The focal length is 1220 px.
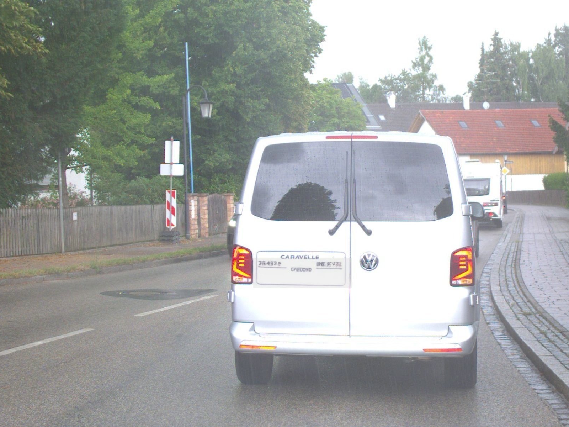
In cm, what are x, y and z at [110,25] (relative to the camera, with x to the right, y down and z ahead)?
(-355, -381, 2489)

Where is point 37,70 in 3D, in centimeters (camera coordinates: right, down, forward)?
(-493, -283, 2433)

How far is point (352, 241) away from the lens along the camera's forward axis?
8557 mm

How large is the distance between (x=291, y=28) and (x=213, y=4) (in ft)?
12.5

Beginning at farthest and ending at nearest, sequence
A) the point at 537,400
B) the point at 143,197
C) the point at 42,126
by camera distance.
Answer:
the point at 143,197
the point at 42,126
the point at 537,400

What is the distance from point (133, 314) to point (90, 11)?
11.1 metres

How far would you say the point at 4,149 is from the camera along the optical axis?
24.2 meters

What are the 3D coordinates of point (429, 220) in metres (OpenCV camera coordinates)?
(1.00, 0.05, 8.46)

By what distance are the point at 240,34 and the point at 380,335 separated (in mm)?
35808

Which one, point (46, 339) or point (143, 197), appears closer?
point (46, 339)

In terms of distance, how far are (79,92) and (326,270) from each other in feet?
55.9

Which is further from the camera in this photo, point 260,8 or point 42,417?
point 260,8

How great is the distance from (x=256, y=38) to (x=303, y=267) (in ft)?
115

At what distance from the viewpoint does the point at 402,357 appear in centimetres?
844

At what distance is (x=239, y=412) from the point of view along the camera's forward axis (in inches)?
336

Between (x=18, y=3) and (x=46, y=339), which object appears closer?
(x=46, y=339)

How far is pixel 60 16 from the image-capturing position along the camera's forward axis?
23.8 m

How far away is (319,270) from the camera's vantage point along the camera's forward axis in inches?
339

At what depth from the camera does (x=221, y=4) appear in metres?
43.0

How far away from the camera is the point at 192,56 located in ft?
139

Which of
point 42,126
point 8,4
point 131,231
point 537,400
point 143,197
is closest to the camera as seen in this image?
point 537,400

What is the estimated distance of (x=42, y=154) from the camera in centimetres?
2569

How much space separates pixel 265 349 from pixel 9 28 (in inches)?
651
